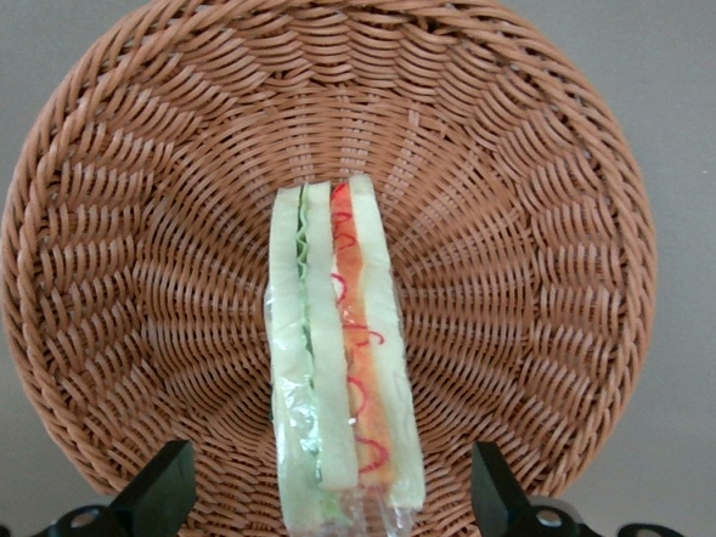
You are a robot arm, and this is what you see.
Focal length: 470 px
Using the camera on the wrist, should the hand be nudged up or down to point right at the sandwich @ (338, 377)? up
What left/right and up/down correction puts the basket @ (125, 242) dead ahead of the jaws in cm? left 11.5cm; up 6.7cm
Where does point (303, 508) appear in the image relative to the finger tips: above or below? below
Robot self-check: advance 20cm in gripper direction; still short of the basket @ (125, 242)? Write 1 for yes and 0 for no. 0
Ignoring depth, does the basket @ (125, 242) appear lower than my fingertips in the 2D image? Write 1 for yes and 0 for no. 0
